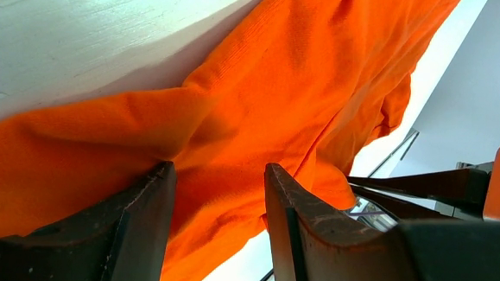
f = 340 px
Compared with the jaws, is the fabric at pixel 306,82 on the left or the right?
right
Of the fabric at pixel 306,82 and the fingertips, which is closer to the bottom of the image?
the fingertips
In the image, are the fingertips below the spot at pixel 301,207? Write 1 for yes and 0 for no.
0
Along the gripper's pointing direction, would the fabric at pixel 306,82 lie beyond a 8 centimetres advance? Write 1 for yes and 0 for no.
0
